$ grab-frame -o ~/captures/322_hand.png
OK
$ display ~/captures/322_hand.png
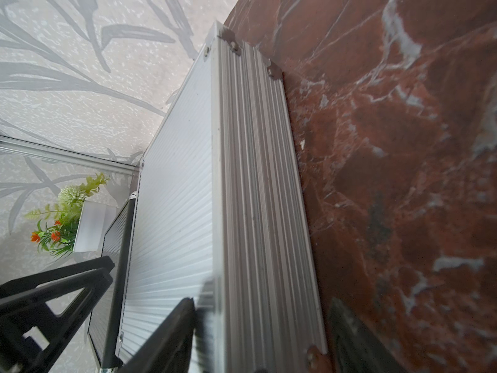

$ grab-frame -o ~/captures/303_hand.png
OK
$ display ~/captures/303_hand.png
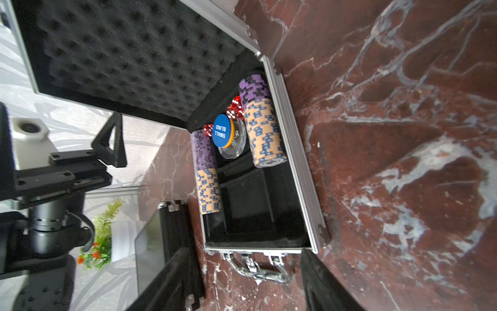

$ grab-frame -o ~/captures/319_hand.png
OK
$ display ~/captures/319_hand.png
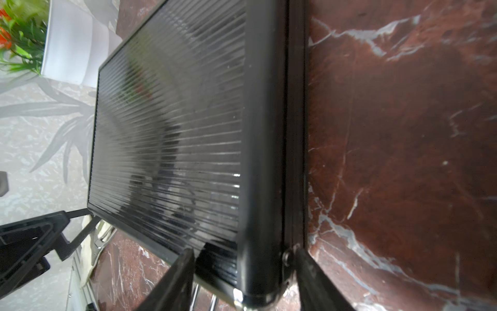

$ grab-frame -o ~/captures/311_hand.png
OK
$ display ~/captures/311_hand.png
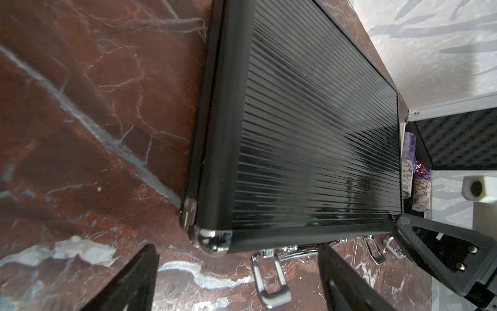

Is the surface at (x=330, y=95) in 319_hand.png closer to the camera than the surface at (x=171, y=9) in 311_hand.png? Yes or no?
yes
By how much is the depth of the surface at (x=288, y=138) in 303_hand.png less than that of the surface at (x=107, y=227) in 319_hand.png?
6.7 inches
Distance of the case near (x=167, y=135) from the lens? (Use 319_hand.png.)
5.4 inches
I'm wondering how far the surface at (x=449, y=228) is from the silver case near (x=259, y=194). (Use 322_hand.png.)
3.2 inches
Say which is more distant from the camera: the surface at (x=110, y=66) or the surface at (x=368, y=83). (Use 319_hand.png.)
the surface at (x=110, y=66)
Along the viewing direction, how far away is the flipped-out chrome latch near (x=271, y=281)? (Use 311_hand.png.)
7.6 inches
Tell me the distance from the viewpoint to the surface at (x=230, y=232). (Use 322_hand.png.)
3.7 inches
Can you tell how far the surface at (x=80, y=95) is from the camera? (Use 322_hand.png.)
20.1 inches
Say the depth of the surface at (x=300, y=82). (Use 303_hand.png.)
8.2 inches
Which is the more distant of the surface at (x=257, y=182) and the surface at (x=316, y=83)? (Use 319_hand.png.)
the surface at (x=316, y=83)
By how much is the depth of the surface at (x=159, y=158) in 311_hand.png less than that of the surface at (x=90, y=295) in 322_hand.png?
2.0 inches
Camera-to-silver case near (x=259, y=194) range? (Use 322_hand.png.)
4.4 inches
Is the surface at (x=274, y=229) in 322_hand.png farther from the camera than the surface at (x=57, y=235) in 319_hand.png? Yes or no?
no
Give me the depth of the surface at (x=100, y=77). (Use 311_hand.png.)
4.6 inches
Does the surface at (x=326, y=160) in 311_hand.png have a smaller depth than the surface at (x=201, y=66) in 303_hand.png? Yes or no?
yes
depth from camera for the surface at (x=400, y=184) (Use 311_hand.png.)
9.9 inches
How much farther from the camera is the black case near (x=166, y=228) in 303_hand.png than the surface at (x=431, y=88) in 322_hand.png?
10.9 inches
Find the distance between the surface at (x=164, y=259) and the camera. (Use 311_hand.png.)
5.2 inches
